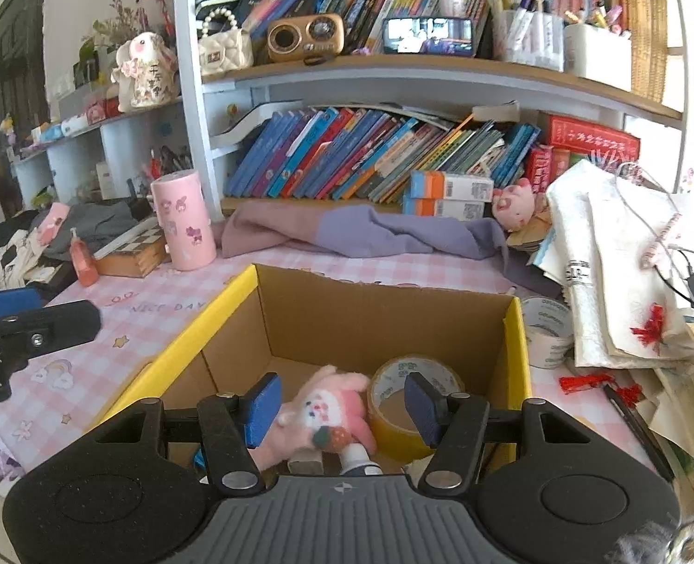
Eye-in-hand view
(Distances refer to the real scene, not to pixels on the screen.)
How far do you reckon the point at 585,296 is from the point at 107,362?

57.8cm.

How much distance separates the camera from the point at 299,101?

74.9cm.

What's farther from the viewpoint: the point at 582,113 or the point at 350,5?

The point at 582,113.

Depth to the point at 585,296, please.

31.8cm.

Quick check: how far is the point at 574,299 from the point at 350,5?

59.7cm.

